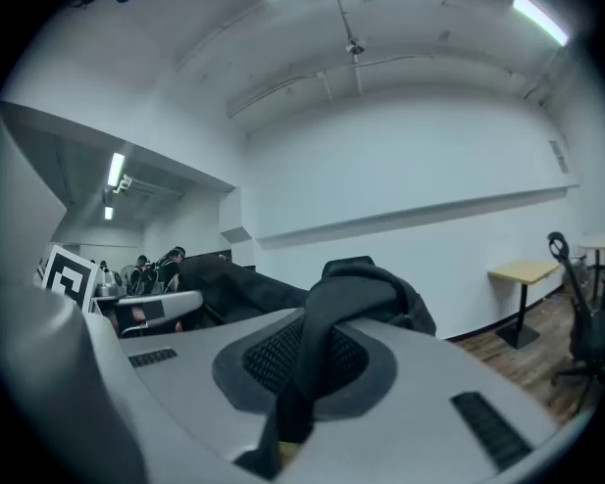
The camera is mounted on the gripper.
closer one (the point at (224, 215), the point at (185, 191)): The point at (224, 215)
the point at (241, 153) camera distance: 1.7 metres
range to the point at (263, 265): 1.7 metres
distance the point at (263, 265) to the point at (241, 153): 1.5 metres
the point at (242, 264) to the point at (224, 215) straight line: 0.6 metres
the point at (238, 205) camera depth: 1.6 metres
viewer distance to the point at (242, 264): 1.7 metres
